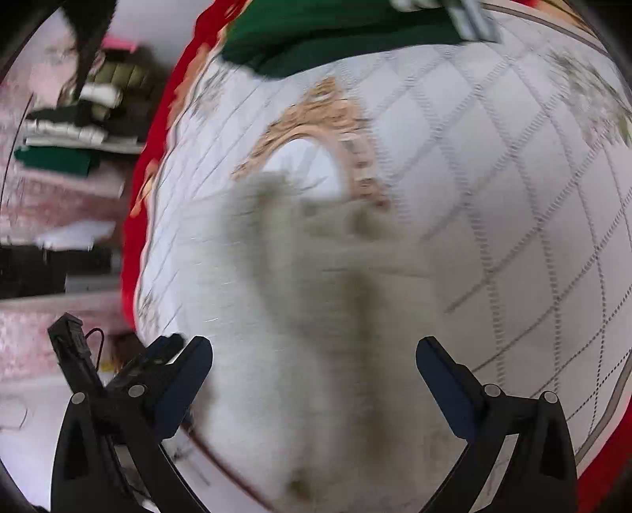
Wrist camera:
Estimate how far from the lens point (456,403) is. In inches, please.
2.4in

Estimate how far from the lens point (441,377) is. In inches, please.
3.0in

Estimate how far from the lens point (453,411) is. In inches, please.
2.5in

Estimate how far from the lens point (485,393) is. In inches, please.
2.2in

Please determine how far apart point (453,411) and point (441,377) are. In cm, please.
1.5cm

